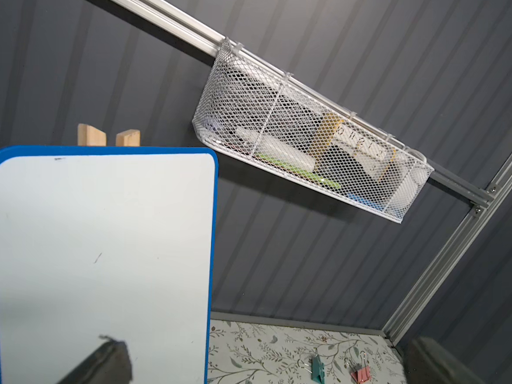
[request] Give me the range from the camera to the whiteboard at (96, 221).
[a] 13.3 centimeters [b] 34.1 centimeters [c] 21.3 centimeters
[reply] [c]
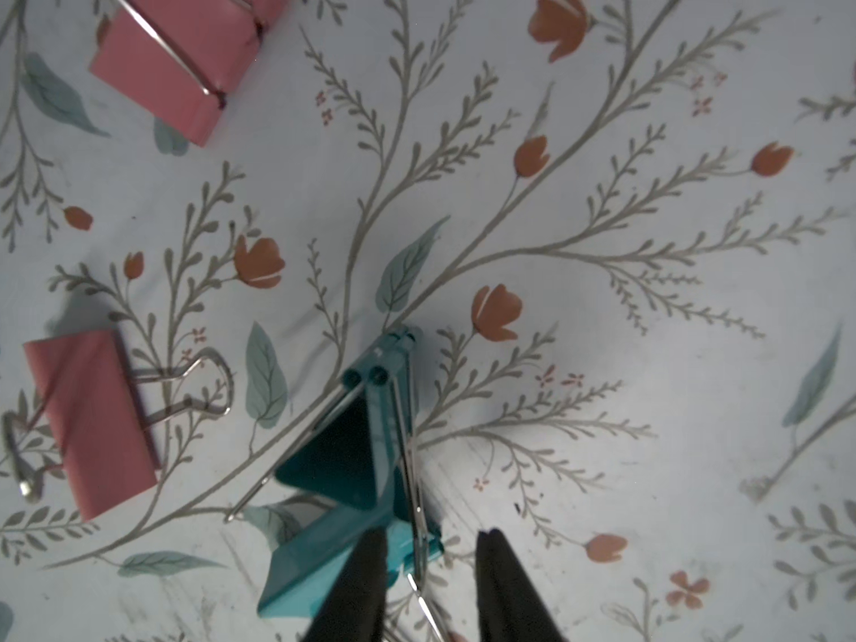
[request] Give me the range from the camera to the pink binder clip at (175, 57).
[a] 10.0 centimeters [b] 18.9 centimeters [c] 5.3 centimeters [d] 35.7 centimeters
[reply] [a]
